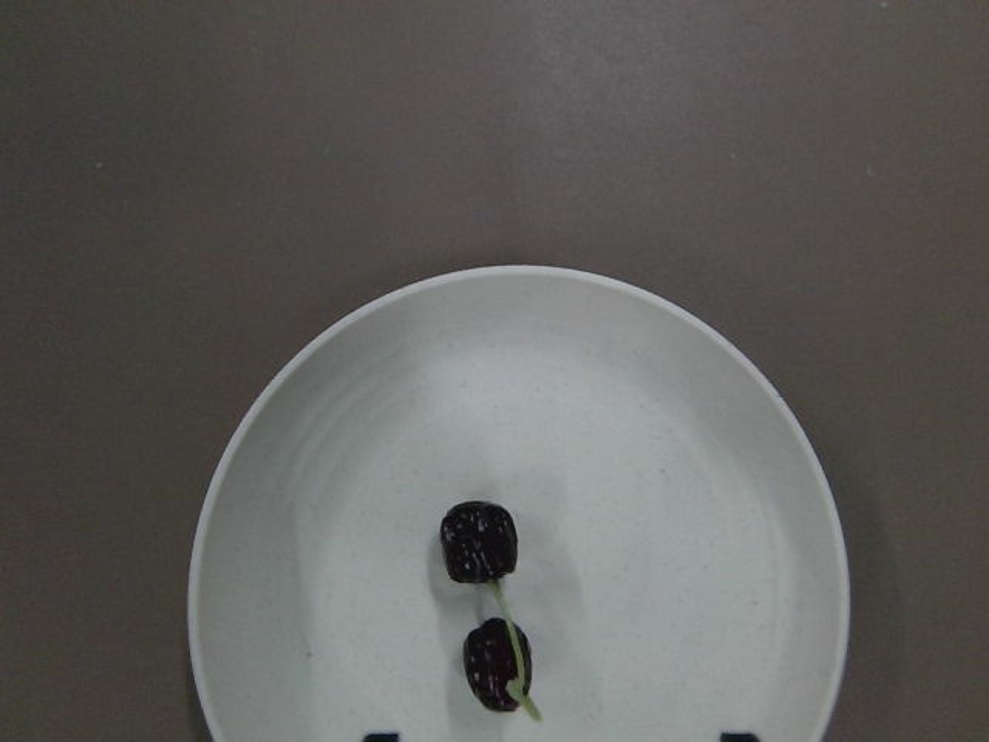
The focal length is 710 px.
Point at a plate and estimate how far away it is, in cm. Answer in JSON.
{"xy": [677, 586], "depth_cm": 24.1}
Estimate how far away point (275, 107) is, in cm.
25.6
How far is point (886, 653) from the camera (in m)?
0.248
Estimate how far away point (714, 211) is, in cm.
26.2
